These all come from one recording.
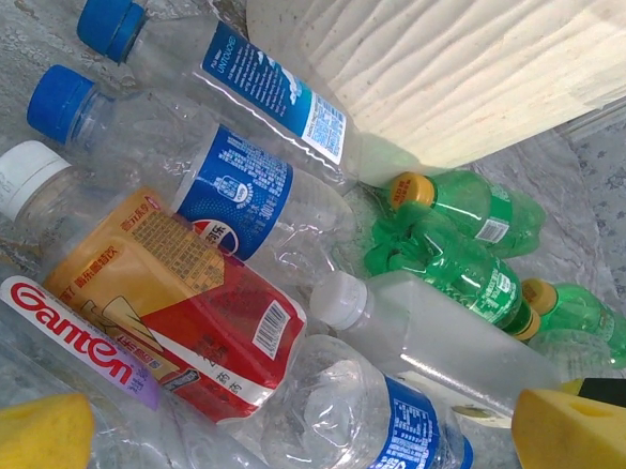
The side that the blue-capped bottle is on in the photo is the left.
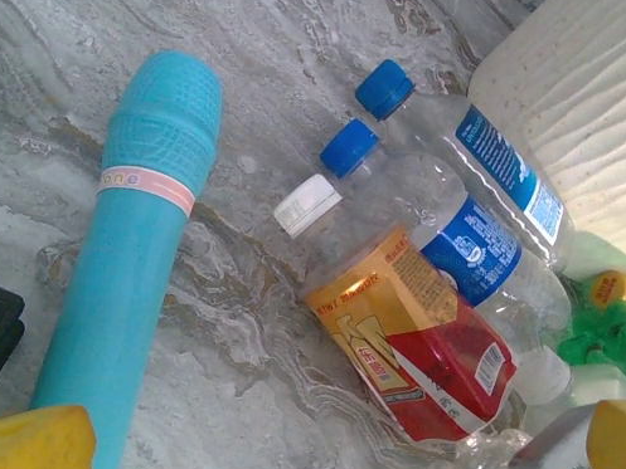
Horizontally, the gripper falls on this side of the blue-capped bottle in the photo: left
